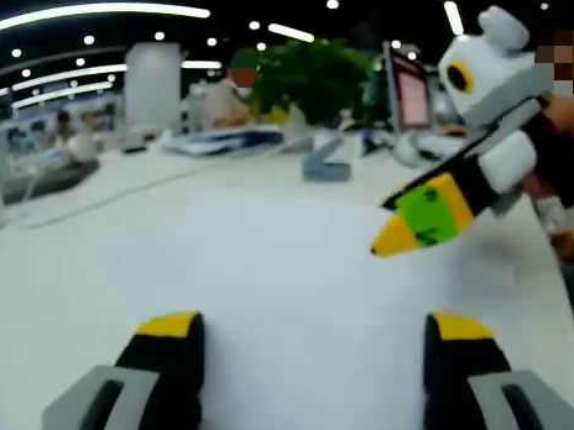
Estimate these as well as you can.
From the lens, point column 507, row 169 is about 0.09 meters away.
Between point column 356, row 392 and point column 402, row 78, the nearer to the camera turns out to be point column 356, row 392.
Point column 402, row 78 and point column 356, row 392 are 0.66 meters apart.
